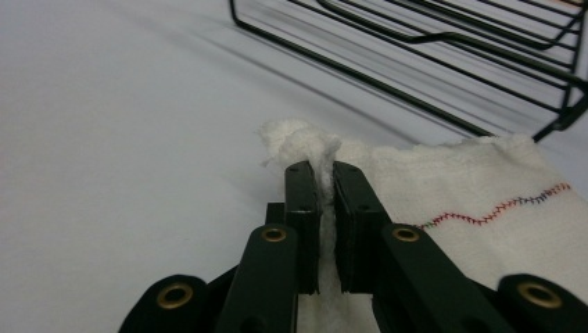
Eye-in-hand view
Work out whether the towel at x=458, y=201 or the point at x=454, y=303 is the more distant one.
towel at x=458, y=201
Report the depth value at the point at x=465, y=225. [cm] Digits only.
11.4
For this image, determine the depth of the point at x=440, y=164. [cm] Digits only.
13.3
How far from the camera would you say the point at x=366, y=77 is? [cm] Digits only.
18.5
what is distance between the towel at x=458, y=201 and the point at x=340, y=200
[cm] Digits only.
6.5
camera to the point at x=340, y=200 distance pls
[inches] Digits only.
3.4
